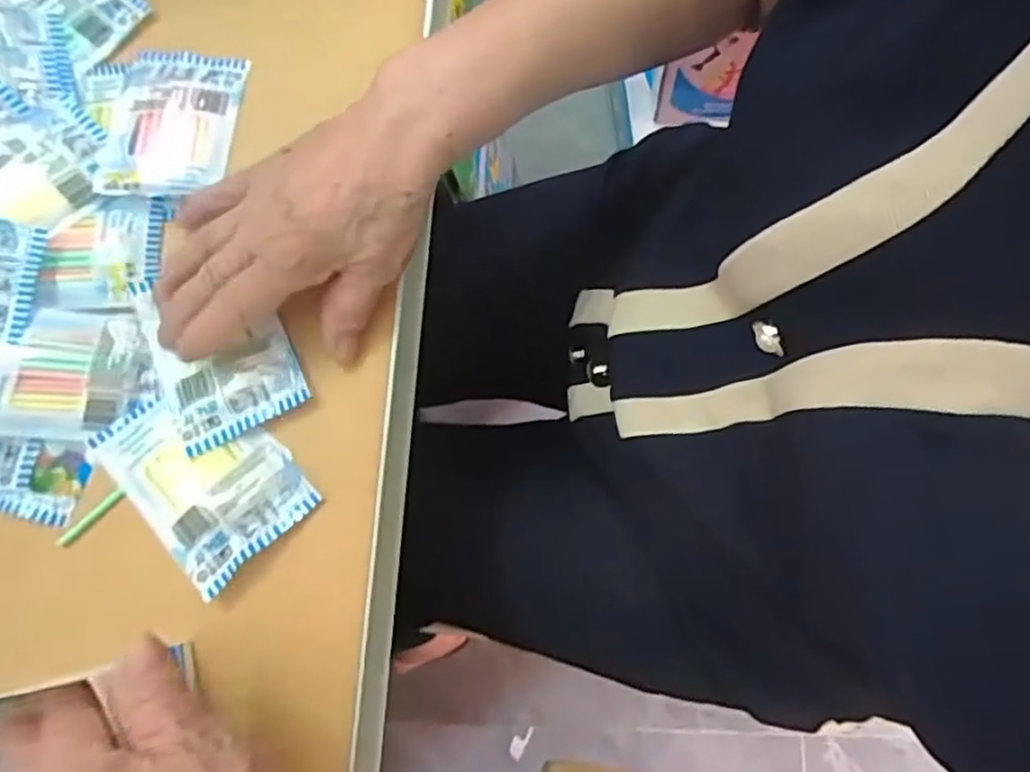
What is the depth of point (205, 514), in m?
0.337
